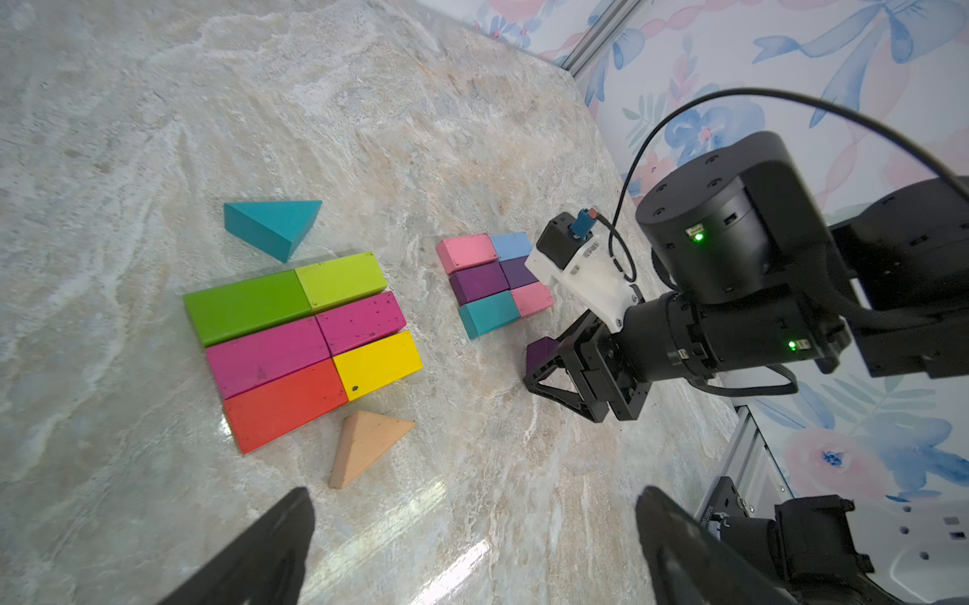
The left/right displacement of the tan triangle located at (371,433) relative to the tool tip is 0.065 metres left.
The left/right displacement of the light blue block located at (270,225) relative to the tool tip is 0.131 metres left.
The left/right displacement of the red block located at (274,408) relative to the tool tip is 0.117 metres left.
